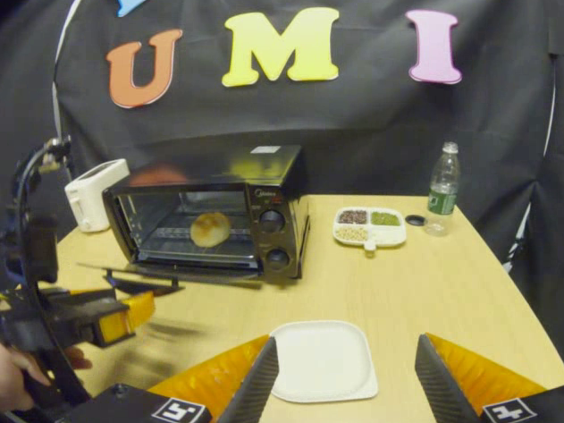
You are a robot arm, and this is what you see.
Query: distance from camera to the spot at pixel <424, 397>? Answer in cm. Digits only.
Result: 23.5
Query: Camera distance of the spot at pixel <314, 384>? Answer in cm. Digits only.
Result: 28.6
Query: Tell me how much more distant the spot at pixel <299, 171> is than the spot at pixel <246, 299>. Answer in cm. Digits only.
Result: 9.1
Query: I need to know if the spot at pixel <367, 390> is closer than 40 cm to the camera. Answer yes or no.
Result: yes
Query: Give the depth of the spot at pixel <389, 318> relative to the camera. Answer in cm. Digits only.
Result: 36.7
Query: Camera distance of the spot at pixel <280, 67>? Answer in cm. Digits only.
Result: 78.0
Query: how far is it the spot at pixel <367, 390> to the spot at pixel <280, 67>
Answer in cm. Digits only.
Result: 90.7
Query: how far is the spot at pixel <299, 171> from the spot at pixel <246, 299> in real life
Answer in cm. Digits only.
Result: 27.8
